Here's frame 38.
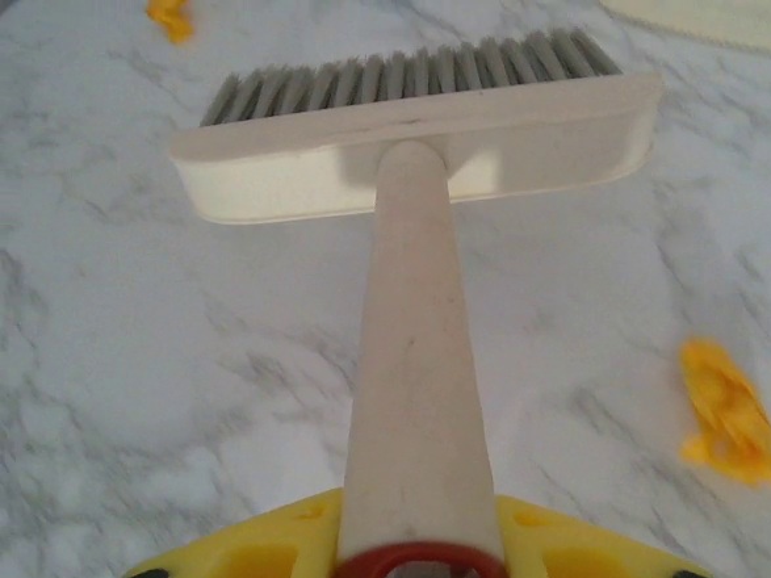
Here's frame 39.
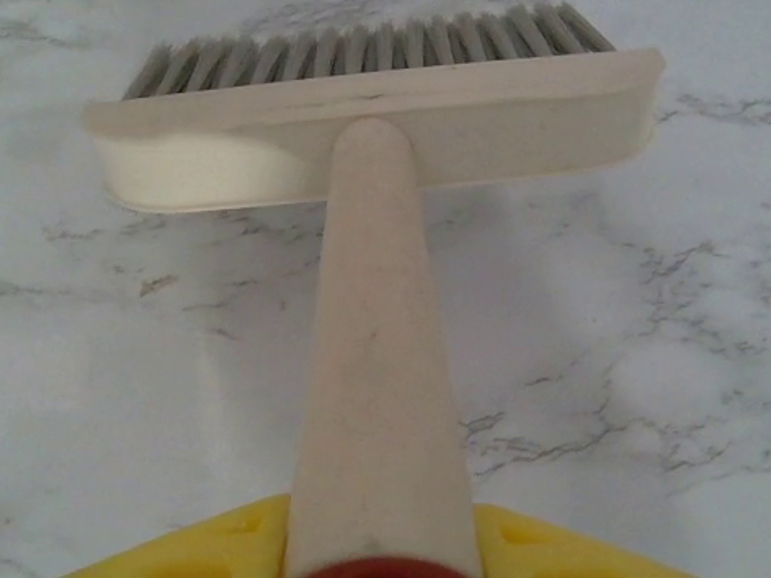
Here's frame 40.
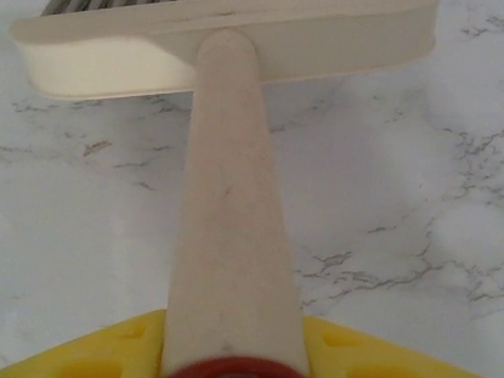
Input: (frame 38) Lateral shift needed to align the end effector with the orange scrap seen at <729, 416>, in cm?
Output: Right 11.0 cm.
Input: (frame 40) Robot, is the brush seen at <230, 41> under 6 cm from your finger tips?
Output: No.
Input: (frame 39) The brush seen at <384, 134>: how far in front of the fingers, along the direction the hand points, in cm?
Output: Approx. 8.4 cm.
